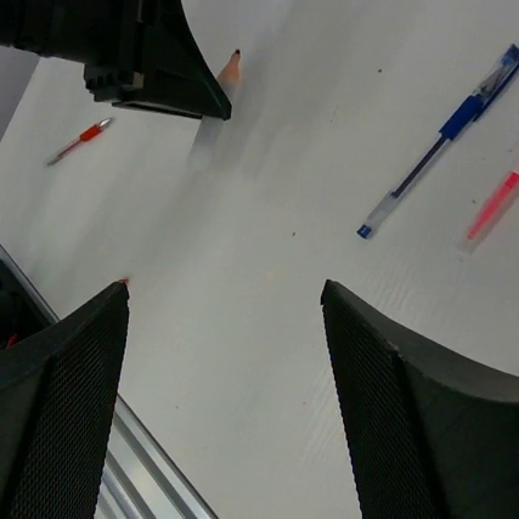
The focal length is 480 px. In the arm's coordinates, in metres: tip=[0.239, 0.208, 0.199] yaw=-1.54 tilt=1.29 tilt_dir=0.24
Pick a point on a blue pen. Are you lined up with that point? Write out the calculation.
Blue pen: pixel (478, 102)
Spot straight below the gripper: (409, 347)
Offset right in the image ≈ 0.066 m
Offset up in the image ≈ 0.143 m
Image right, in the arm's axes = (cos(yaw), sin(yaw)) = (cos(-1.54), sin(-1.54)) = (0.031, -1.000)
Image up, in the arm's axes = (-sin(yaw), cos(yaw)) = (1.000, 0.031)
Move = offset right × image right + offset up × image up = 0.066 × (0.031, -1.000) + 0.143 × (1.000, 0.031) = (0.145, -0.062) m
Target = tip + move = (0.239, 0.208) + (0.145, -0.062) = (0.384, 0.146) m
Distance to move = √(0.145² + (-0.062)²) = 0.158 m
Lined up (within 0.02 m)? 0.158 ≥ 0.02, so no
